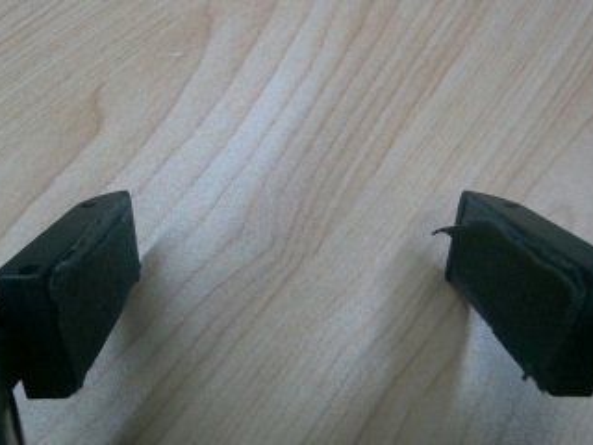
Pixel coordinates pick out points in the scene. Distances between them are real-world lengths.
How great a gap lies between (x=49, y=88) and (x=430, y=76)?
0.125 metres

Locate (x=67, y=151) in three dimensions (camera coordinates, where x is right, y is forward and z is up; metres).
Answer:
(-0.068, 0.115, 0.021)

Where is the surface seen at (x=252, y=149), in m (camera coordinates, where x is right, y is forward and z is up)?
(-0.014, 0.124, 0.023)

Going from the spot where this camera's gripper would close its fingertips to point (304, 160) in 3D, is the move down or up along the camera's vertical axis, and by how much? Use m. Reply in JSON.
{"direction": "up", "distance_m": 0.021}

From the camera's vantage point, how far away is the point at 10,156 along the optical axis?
11.2 centimetres

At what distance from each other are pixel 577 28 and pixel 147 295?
17.5 centimetres

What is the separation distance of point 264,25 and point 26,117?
0.273 ft

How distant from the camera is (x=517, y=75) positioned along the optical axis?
0.144 m

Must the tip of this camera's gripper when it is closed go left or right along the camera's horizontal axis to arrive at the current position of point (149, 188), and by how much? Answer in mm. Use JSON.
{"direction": "left", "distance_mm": 45}

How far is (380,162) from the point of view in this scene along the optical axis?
127 mm

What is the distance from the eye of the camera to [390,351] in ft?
0.357

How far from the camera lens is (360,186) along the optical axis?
0.124 metres

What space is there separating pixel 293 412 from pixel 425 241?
0.059 meters

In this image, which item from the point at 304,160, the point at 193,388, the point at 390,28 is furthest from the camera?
the point at 390,28

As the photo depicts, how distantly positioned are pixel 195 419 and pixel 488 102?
0.434 ft

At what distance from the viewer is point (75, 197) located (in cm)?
11.2

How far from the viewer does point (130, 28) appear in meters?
0.134

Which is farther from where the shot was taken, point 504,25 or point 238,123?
point 504,25

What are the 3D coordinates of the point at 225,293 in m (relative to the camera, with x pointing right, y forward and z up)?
(-0.020, 0.109, -0.020)

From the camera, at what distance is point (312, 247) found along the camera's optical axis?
0.380ft

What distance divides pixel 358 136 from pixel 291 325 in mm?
62

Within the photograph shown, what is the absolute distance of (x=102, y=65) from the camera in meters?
0.126

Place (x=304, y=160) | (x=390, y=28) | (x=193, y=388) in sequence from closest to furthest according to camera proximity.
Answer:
(x=193, y=388) < (x=304, y=160) < (x=390, y=28)

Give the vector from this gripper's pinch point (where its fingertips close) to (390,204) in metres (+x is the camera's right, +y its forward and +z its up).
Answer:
(0.027, 0.011, 0.007)

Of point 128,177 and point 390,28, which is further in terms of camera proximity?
point 390,28

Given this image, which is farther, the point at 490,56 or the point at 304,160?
the point at 490,56

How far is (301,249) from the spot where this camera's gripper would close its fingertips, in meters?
0.007
